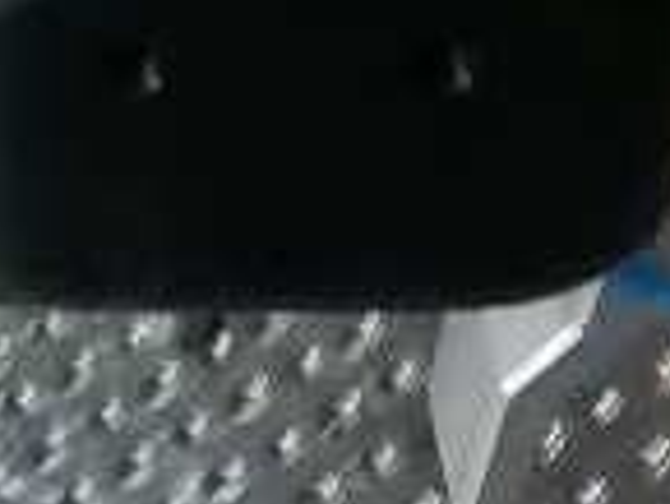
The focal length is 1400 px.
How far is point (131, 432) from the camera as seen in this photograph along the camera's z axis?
300 millimetres

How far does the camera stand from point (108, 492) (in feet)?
0.956

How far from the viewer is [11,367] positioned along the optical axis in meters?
0.311

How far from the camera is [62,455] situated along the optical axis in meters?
0.297

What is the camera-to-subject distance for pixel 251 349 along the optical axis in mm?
310

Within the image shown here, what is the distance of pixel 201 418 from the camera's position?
29.9 cm

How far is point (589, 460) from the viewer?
29.0cm

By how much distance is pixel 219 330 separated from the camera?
0.313 meters

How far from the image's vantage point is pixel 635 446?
0.291 metres
